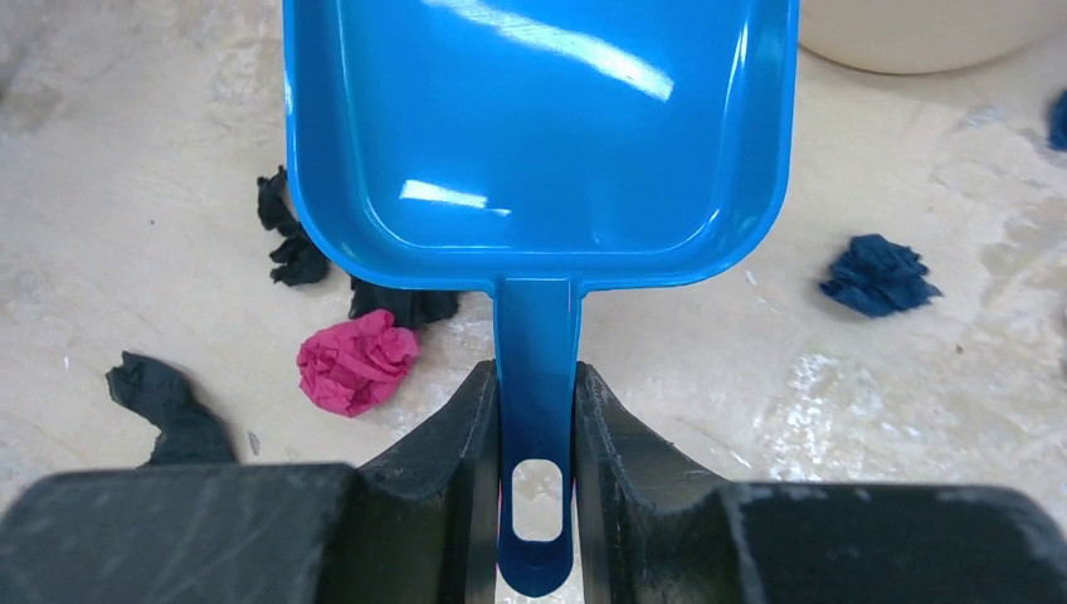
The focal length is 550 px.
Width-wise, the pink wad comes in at 5 cm.
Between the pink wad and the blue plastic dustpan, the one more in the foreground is the blue plastic dustpan.
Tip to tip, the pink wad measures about 7 cm.
